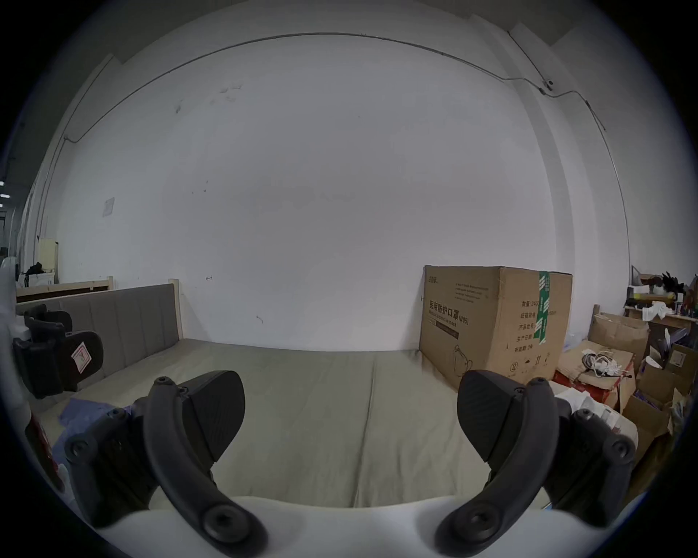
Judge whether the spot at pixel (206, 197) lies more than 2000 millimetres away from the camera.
no
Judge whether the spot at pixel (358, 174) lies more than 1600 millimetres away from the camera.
no
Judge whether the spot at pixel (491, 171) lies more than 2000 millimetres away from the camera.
no
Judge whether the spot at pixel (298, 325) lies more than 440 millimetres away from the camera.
yes
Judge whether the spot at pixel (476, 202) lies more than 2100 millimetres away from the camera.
no
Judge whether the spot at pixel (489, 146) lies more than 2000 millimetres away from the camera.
no
